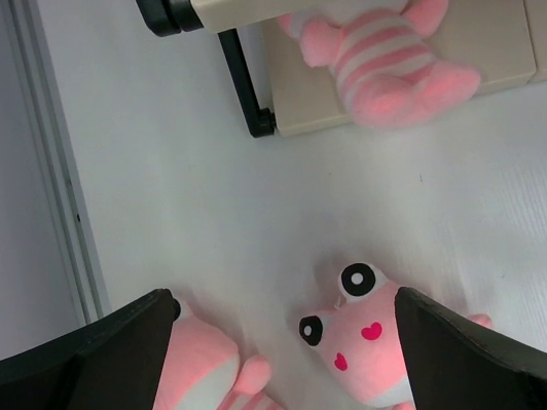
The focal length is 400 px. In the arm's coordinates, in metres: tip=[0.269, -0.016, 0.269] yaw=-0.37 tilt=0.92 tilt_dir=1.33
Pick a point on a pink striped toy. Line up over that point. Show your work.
Pink striped toy: pixel (214, 406)
Spot straight below the gripper: (330, 274)
Gap right in the picture ~ -0.099 m
Gap up in the picture ~ -0.115 m
Picture right, in the arm's axes = (cos(yaw), sin(yaw)) = (cos(-0.37), sin(-0.37)) = (0.932, -0.362)
Picture up, in the arm's axes = (-sin(yaw), cos(yaw)) = (0.362, 0.932)
Move = gap right * picture right + gap up * picture up = -0.099 * (0.932, -0.362) + (-0.115) * (0.362, 0.932) = (-0.134, -0.071) m
New position = tip + move = (0.269, -0.016) + (-0.134, -0.071) = (0.135, -0.087) m
Length of the move = sqrt((-0.134)**2 + (-0.071)**2) = 0.152 m
Already lined up (within 0.02 m)? 0.152 >= 0.02, so no
